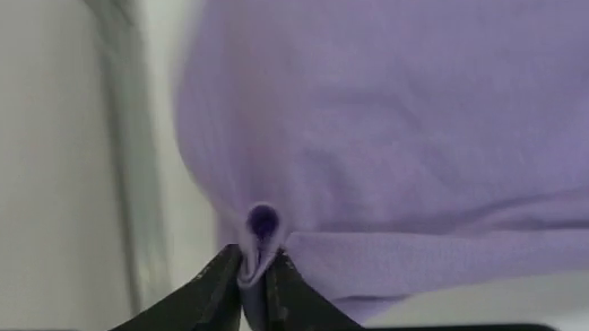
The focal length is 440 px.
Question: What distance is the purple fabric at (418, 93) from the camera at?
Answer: 0.29 metres

